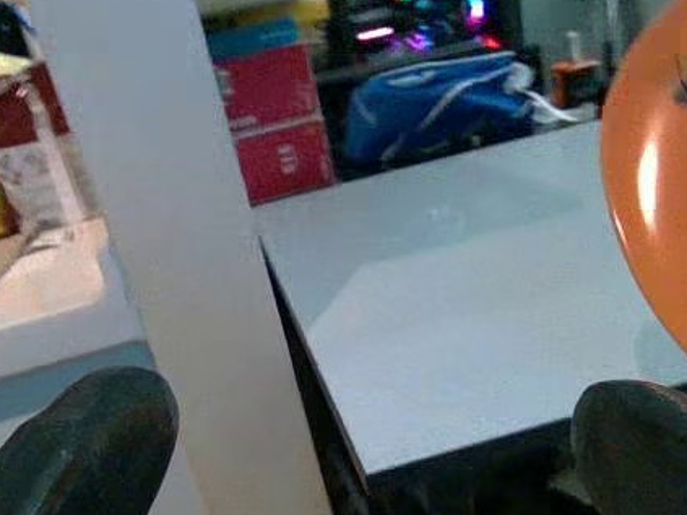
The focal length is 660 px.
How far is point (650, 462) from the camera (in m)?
0.081
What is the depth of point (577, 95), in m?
1.071
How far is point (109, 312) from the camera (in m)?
0.440
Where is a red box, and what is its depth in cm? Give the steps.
Position in the image: (268, 88)
Edge pixels: (260, 53), (275, 123)
Apparent span = √((275 - 260)² + (123 - 53)²) = 72 px
Physical span ≈ 9.4 cm
Distance from the camera = focal length · physical span / apparent span = 660 · 9.4 / 72 = 86.2 cm
